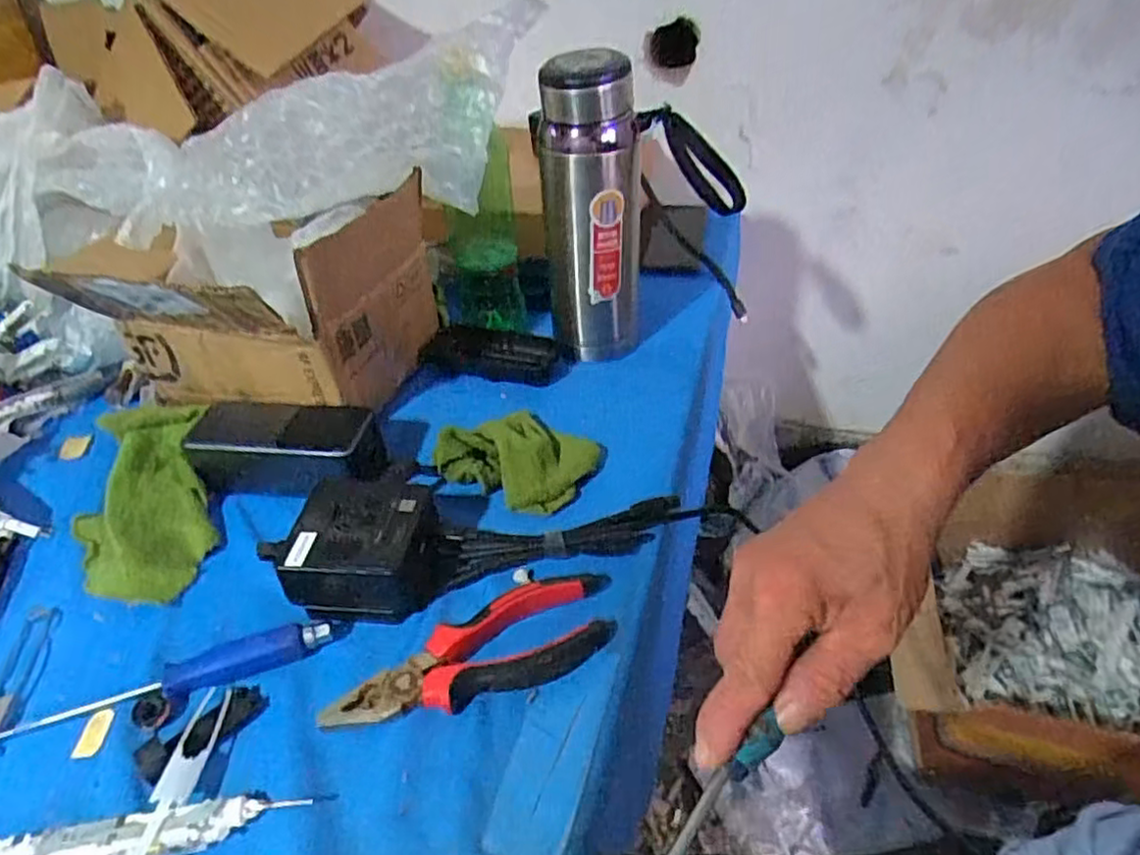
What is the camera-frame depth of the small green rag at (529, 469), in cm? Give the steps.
Opposite edges: (440, 430), (579, 491)
Real span across the line of sight ≈ 11.3 cm
Span in pixels = √((579 - 440)² + (491 - 430)²) = 152 px
Focal length ≈ 690 px
Depth = focal length · real span / span in pixels = 690 · 11.3 / 152 = 51.3 cm
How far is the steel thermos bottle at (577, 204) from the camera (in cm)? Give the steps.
Opposite edges: (577, 50), (606, 359)
Real span across the line of sight ≈ 25.4 cm
Span in pixels = √((606 - 577)² + (359 - 50)²) = 310 px
Depth = focal length · real span / span in pixels = 690 · 25.4 / 310 = 56.5 cm
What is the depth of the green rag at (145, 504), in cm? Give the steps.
Opposite edges: (153, 405), (153, 604)
Real span across the line of sight ≈ 14.2 cm
Span in pixels = 604 - 405 = 199 px
Depth = focal length · real span / span in pixels = 690 · 14.2 / 199 = 49.2 cm
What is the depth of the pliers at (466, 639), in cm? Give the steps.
Opposite edges: (317, 726), (607, 583)
Real span across the line of sight ≈ 18.4 cm
Span in pixels = √((607 - 317)² + (726 - 583)²) = 323 px
Depth = focal length · real span / span in pixels = 690 · 18.4 / 323 = 39.3 cm
